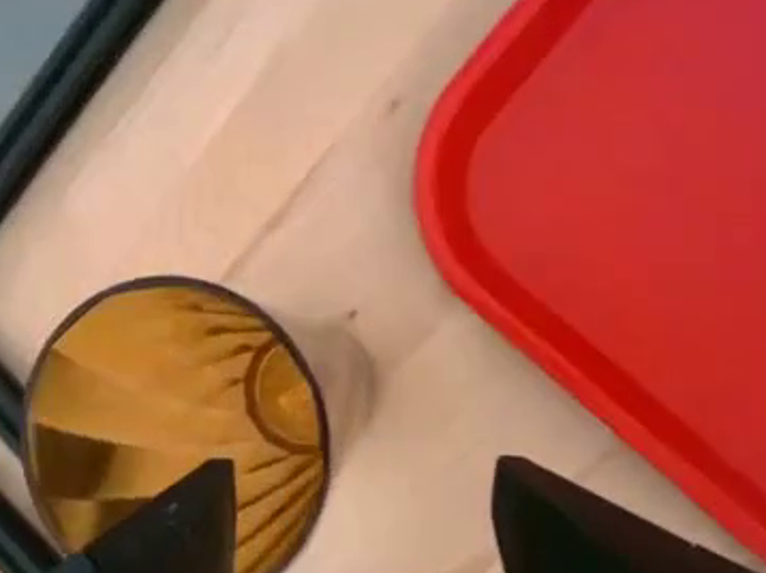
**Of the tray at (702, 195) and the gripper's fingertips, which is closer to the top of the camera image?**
the tray at (702, 195)

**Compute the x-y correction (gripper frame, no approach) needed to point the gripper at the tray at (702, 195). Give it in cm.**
right: 15.3; up: 2.3

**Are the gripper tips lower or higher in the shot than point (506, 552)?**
higher

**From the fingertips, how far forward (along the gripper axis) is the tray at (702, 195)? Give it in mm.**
199

